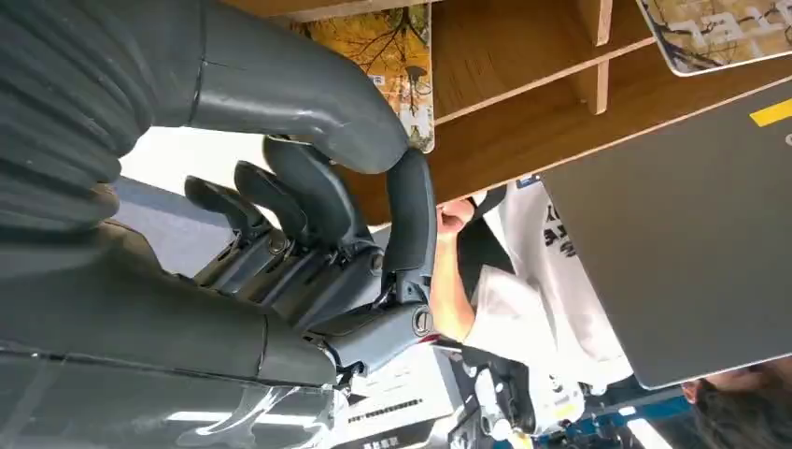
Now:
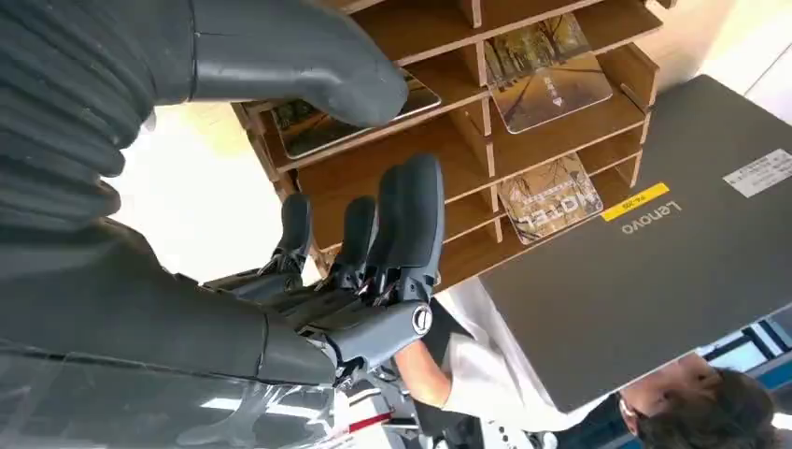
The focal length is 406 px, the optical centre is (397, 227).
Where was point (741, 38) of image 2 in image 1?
out of view
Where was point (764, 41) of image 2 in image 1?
out of view
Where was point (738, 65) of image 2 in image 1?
out of view
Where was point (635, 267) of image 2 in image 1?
out of view
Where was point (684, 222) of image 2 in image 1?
out of view
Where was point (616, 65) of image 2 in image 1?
out of view
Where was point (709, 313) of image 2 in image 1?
out of view
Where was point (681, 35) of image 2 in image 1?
out of view
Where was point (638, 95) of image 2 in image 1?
out of view
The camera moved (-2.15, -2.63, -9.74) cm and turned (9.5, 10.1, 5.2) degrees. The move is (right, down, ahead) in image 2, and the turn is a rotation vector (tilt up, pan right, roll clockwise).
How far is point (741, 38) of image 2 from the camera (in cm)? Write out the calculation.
Same point in image 1: out of view, so can't triangulate
Depth ≈ 46.0 cm
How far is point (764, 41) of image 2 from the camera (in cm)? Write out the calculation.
Same point in image 1: out of view, so can't triangulate
Depth ≈ 49.8 cm
